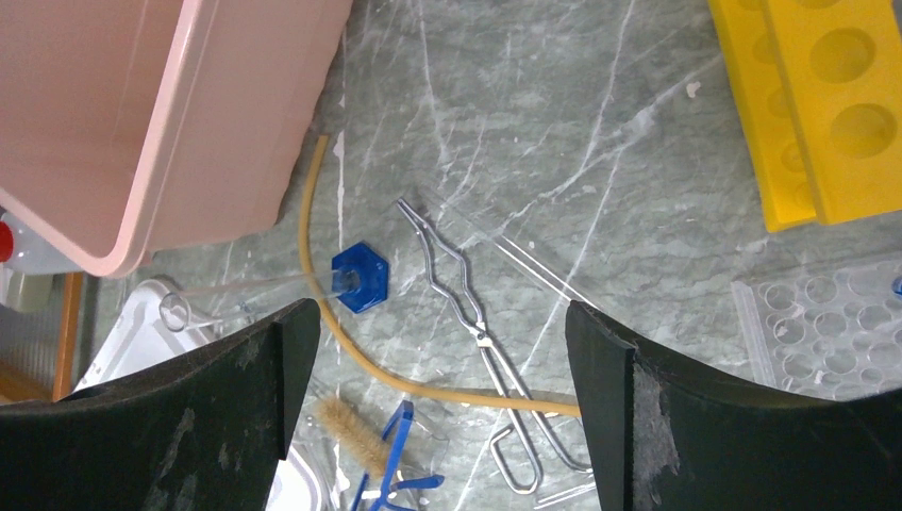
In the photo, the hose @ (305,213) is found to the left of the gripper.
The yellow rack @ (819,105) is located 17.9cm from the end effector's fingertips.
The axial distance from the jaws to the hose @ (305,213) is 19.8cm.
